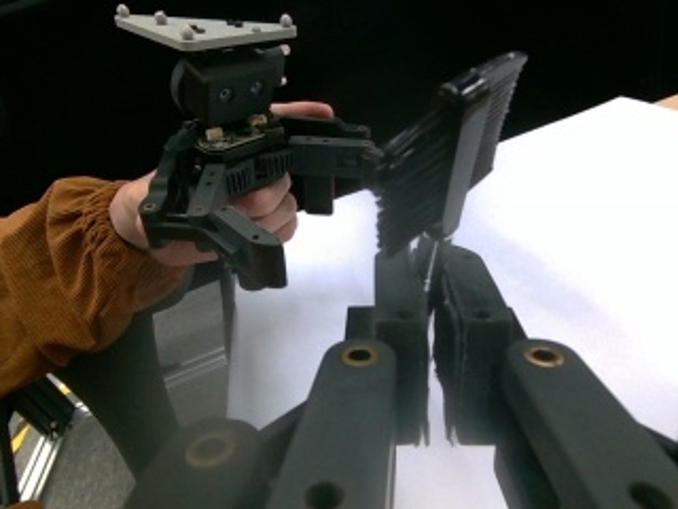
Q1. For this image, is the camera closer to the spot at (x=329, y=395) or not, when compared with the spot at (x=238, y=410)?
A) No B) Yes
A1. B) Yes

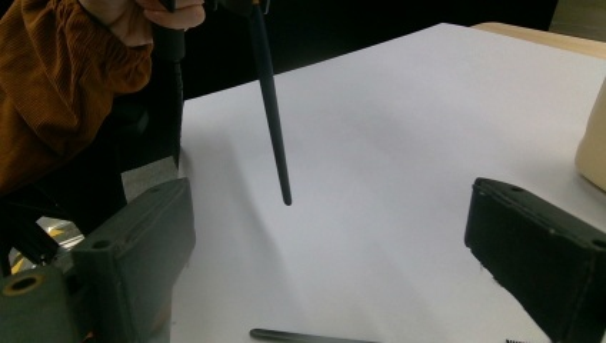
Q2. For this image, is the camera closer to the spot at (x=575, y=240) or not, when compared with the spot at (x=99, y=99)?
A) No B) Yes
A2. B) Yes

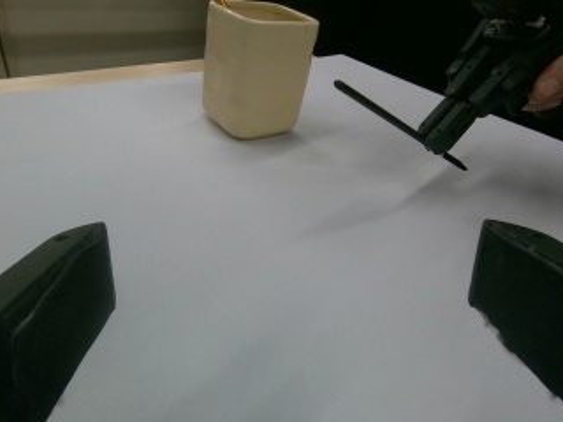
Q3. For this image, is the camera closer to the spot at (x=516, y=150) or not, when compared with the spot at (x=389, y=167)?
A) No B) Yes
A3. A) No

